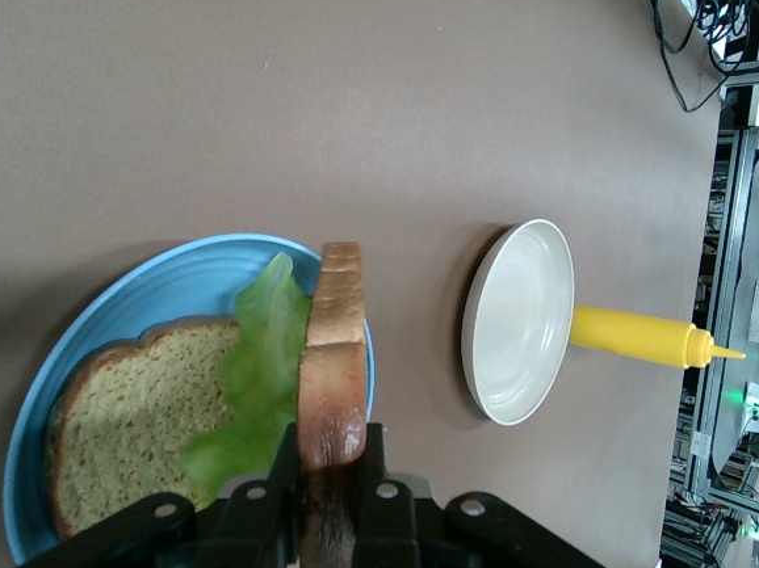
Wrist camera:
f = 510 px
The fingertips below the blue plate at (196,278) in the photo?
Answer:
Yes
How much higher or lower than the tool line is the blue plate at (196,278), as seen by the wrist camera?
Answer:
Up by 1.8 inches
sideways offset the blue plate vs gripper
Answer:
Left by 2.9 inches
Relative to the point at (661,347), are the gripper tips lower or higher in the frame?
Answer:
Lower
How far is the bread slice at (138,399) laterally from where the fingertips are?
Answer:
Left by 3.7 inches
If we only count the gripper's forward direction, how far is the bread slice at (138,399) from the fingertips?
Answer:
2.7 inches
